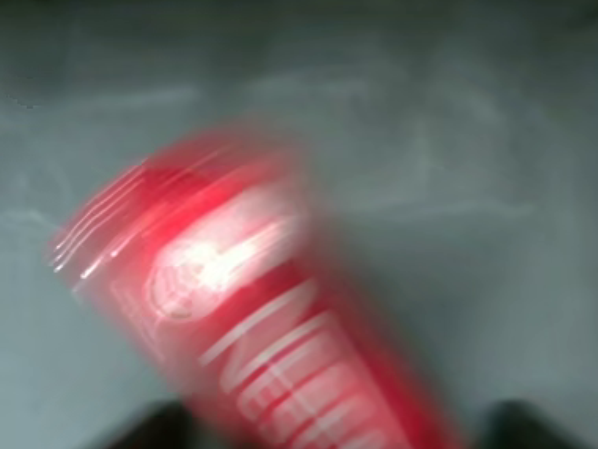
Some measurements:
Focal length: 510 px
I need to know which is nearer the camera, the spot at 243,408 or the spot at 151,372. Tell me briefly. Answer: The spot at 243,408, I think.
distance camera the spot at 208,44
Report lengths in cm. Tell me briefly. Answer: Somewhere near 11.1 cm.
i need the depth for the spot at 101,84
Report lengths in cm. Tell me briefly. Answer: I'd estimate 11.1 cm.
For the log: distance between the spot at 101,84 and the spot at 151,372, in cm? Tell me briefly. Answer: Straight line: 6.1 cm.
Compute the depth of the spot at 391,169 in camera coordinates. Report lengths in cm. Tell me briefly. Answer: The spot at 391,169 sits about 11.0 cm away.
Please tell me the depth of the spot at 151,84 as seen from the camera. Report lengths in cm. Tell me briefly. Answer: It's about 11.0 cm away.
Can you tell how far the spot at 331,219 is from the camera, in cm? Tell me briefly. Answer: 11.2 cm, roughly.
